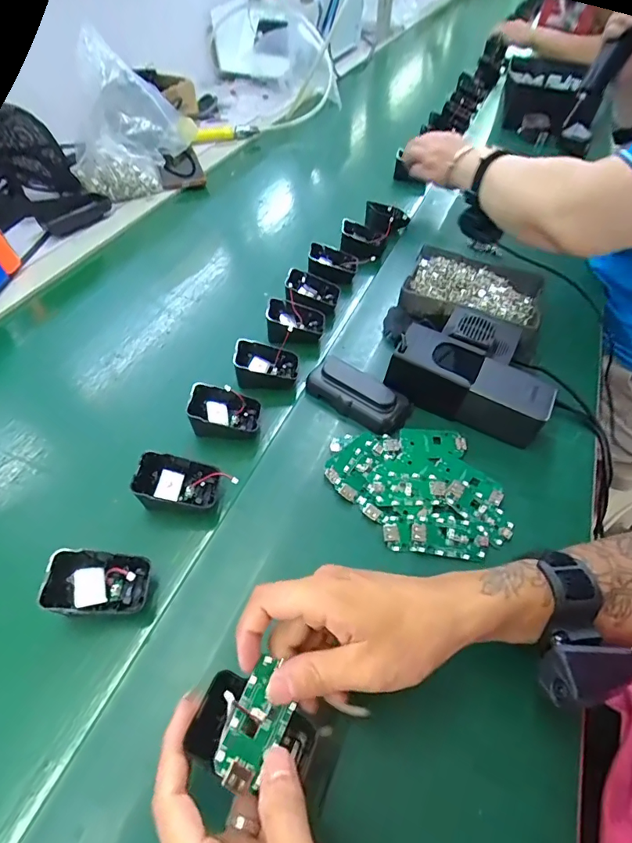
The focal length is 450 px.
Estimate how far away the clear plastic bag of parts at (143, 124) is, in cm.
70.8
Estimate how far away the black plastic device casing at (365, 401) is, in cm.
46.3
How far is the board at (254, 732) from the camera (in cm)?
24.7
